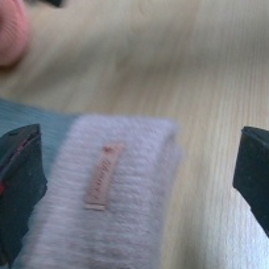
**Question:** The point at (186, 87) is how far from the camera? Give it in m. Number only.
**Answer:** 0.197

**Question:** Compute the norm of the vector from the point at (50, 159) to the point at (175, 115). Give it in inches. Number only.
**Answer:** 3.2

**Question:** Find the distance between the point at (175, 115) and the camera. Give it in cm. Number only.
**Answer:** 18.3

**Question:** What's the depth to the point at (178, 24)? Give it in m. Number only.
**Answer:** 0.245

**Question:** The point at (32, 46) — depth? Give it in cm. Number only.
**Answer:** 25.4

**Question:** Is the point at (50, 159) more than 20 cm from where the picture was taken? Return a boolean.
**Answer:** False

